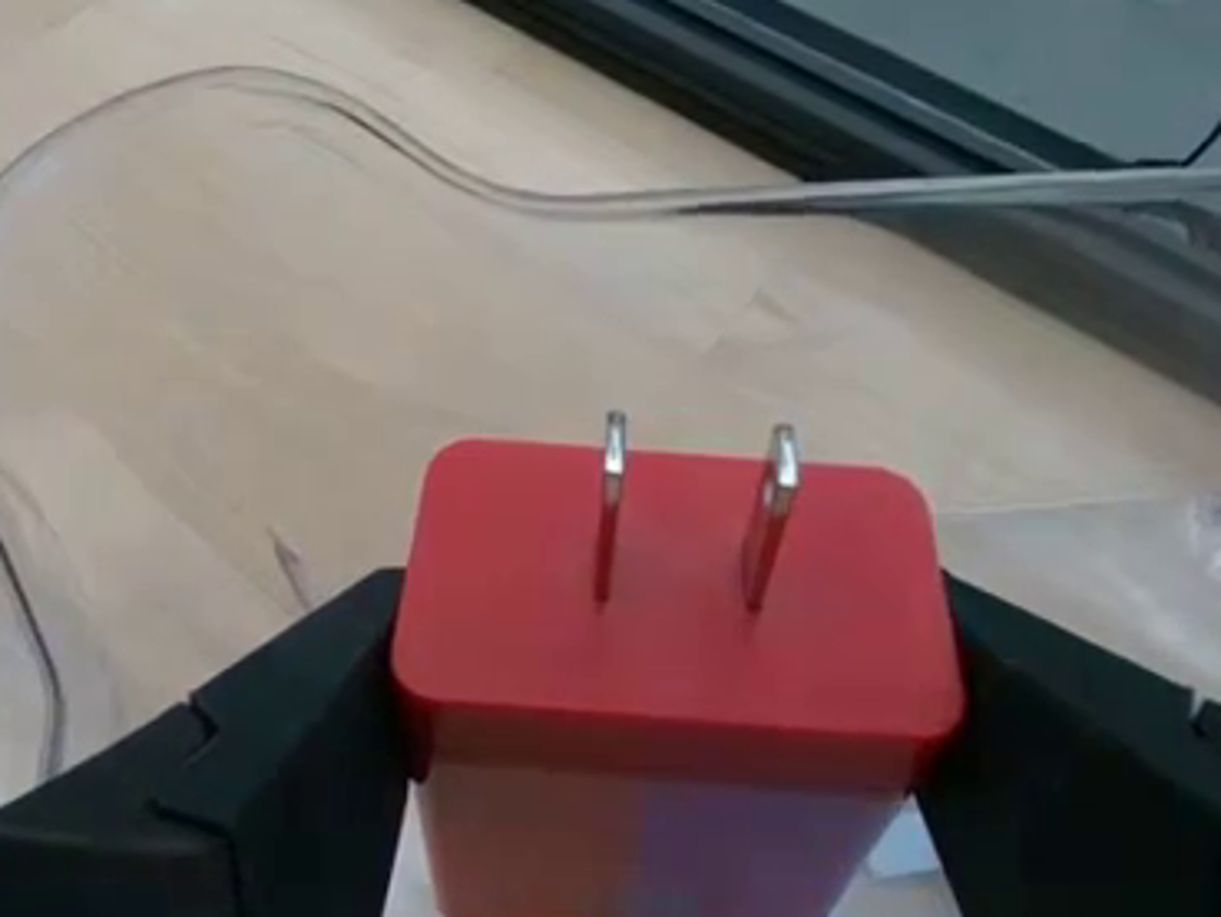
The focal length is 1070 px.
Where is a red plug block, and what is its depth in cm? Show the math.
Position in the image: (673, 657)
Endpoints: (396, 659), (960, 704)
Apparent span = √((960 − 396)² + (704 − 659)²) = 566 px
Real span ≈ 4.4 cm
Depth = focal length × real span ÷ apparent span = 1070 × 4.4 ÷ 566 = 8.3 cm
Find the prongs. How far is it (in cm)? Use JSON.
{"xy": [772, 518], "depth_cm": 8.2}
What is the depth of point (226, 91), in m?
0.269
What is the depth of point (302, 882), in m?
0.071
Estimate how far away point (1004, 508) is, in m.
0.211
